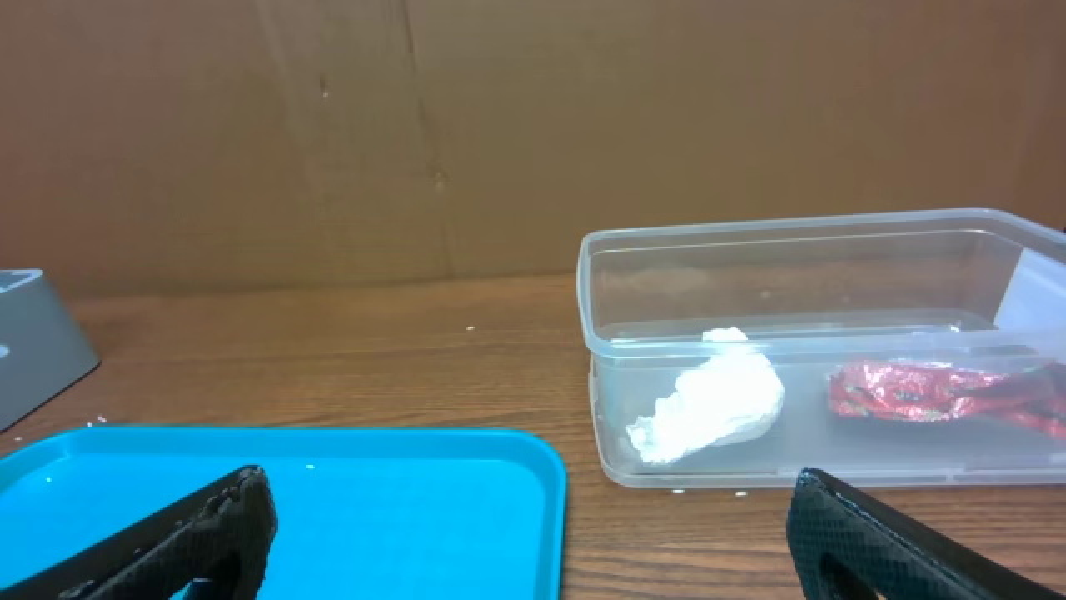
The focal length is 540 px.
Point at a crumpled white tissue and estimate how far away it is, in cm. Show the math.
Position in the image: (708, 405)
Edges: (634, 449), (775, 376)
Size in the image = √((775 − 634)² + (449 − 376)²) = 159 px
Real size ≈ 9.0 cm
Distance = focal length × real size ÷ size in the image = 540 × 9.0 ÷ 159 = 30.6 cm
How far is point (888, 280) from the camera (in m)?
0.435
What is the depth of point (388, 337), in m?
0.539
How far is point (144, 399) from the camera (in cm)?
47.9
